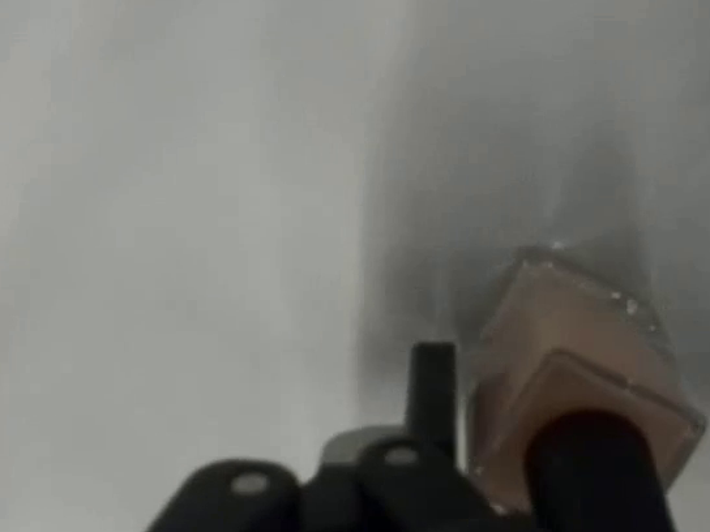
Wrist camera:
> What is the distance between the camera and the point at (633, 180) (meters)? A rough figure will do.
0.16 meters.
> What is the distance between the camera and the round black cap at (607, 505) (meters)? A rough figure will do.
0.11 meters.
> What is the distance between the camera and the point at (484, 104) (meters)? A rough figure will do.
0.16 meters.
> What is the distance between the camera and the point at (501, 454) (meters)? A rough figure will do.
0.13 meters.
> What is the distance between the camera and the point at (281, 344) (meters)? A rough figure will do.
0.18 meters.
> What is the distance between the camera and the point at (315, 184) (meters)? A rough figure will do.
0.17 meters.
